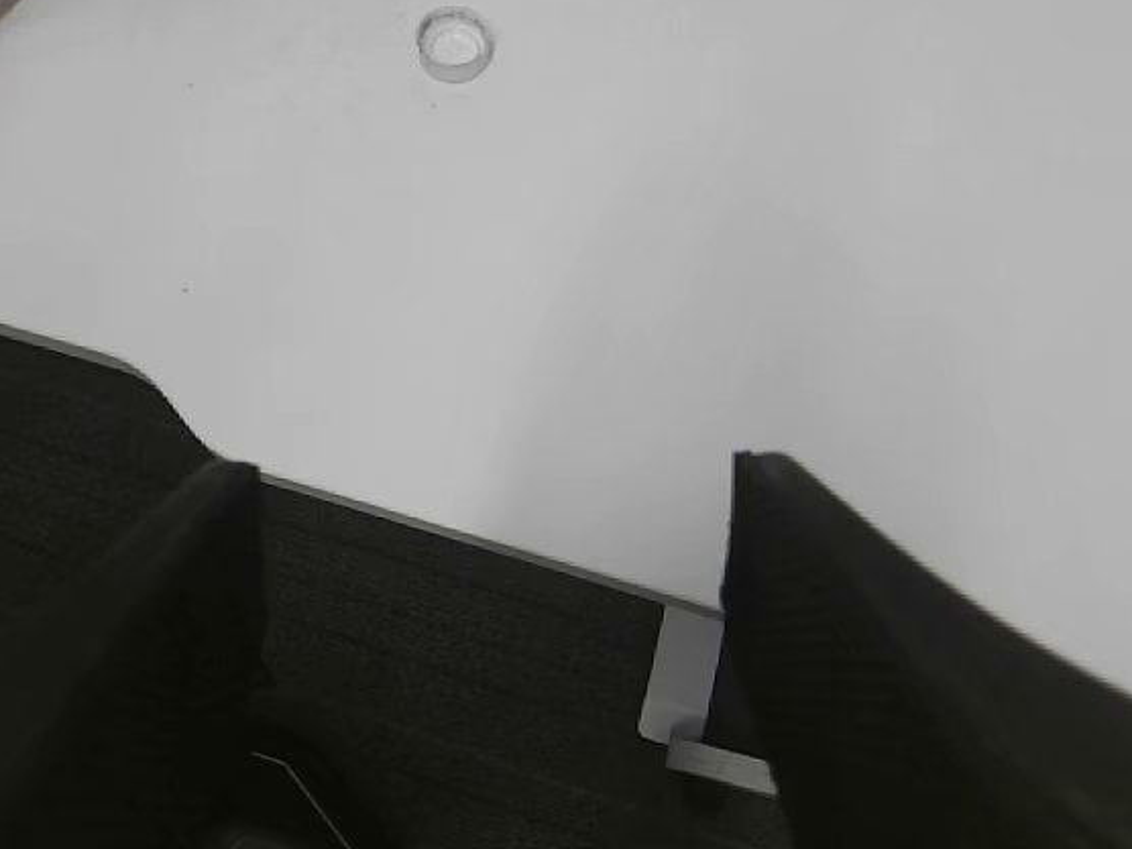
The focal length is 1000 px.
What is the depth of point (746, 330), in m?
0.36
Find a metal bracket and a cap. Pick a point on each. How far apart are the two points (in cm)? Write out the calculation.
Metal bracket: at (687, 703), depth ≈ 93.3 cm
Cap: at (459, 43), depth ≈ 41.2 cm
Offset in the image plane ≈ 50.4 cm
Depth offset = 93.3 - 41.2 = 52.1 cm
Total distance = √(offset in the image plane² + depth offset²) = √(50.4² + 52.1²) = 72.5 cm
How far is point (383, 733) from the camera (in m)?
0.98
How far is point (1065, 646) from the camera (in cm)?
32.4
